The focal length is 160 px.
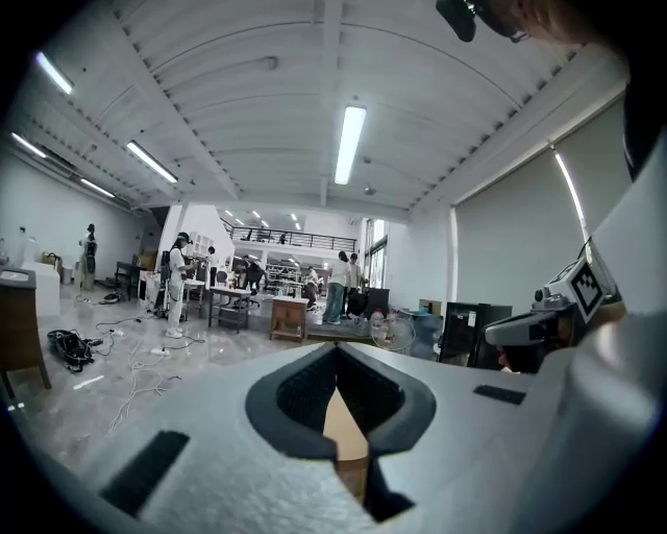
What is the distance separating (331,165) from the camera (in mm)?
2196

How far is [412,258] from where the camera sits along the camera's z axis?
3.14 metres

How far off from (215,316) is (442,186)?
188.62 inches

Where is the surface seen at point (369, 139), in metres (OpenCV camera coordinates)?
(0.466, -1.578, 1.625)

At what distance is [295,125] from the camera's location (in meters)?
1.49

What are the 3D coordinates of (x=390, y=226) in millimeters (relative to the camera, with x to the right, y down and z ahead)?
(1729, -1140, 4441)

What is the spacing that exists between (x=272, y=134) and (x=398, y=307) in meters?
4.01

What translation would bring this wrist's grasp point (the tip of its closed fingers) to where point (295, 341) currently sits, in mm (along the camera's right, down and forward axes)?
(-677, 1341, 2534)

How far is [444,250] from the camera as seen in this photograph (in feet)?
7.11

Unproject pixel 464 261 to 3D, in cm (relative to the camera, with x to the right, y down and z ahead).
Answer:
(196.9, -5.6, 193.2)

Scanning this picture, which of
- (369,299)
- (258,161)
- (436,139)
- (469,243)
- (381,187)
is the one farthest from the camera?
(369,299)

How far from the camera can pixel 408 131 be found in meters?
1.40

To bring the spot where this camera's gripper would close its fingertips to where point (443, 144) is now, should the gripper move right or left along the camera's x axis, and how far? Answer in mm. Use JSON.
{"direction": "right", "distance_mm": 1386}

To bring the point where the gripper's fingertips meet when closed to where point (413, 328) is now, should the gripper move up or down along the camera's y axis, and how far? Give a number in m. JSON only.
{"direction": "down", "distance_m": 0.806}

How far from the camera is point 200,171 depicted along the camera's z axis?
222.2cm

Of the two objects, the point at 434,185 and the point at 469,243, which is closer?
the point at 469,243

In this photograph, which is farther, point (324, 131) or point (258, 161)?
point (258, 161)

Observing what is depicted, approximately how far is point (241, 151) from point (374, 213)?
2731 millimetres

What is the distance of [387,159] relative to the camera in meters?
1.92

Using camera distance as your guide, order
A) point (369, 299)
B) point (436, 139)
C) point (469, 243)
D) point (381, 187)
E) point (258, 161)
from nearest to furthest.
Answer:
1. point (436, 139)
2. point (469, 243)
3. point (258, 161)
4. point (381, 187)
5. point (369, 299)

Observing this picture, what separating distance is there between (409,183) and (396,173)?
0.34 metres

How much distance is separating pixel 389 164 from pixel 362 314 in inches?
117.10

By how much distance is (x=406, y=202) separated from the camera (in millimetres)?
2980

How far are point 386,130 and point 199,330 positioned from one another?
412.6 cm

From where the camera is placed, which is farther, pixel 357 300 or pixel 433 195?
pixel 357 300

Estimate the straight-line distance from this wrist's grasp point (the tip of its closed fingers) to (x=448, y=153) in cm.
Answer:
260.7

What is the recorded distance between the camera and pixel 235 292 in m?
2.59
